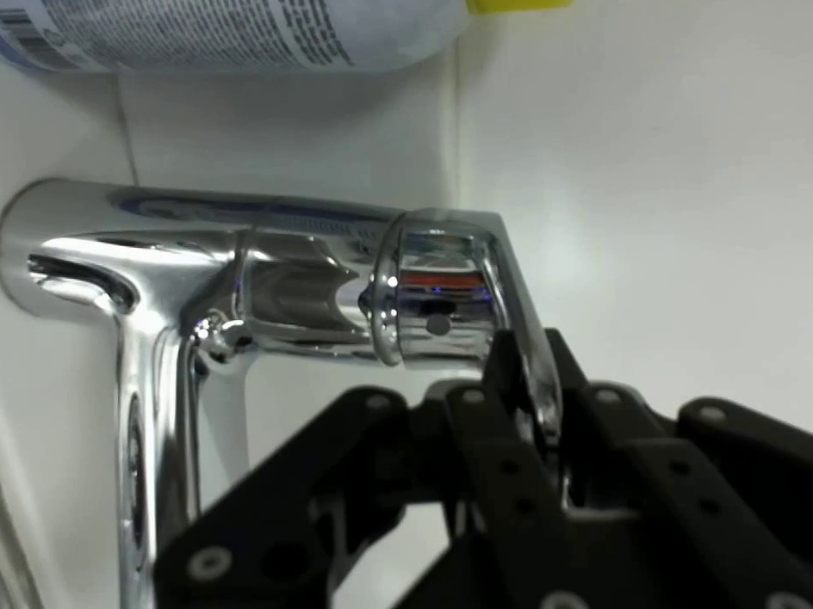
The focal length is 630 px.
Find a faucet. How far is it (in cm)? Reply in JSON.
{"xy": [231, 276], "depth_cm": 20.5}
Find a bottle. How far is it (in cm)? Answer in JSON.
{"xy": [89, 31], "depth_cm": 20.1}
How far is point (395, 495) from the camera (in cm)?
12.2
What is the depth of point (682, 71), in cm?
21.7
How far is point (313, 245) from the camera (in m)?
0.200
